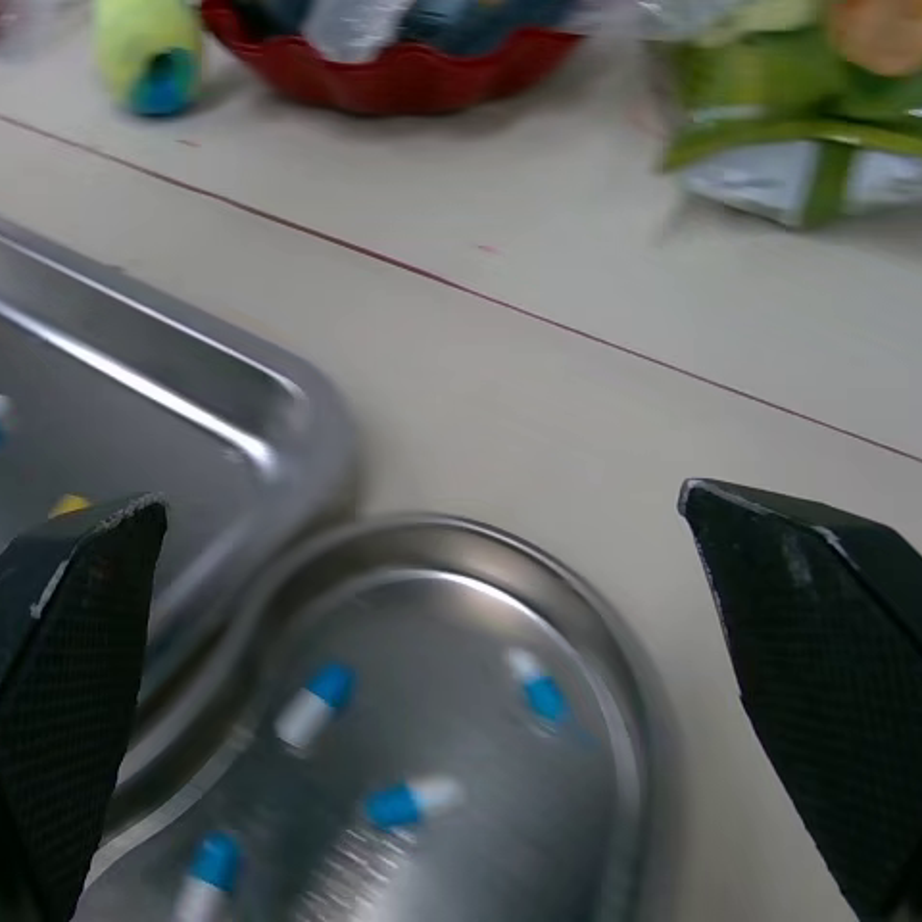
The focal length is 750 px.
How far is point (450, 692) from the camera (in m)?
0.19
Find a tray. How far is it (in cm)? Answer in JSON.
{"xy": [173, 392], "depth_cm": 27.1}
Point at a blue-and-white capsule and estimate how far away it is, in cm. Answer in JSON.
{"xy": [319, 702], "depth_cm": 18.7}
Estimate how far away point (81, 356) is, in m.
0.29
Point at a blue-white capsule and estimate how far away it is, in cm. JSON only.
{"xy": [544, 700], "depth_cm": 18.3}
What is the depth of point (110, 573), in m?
0.08
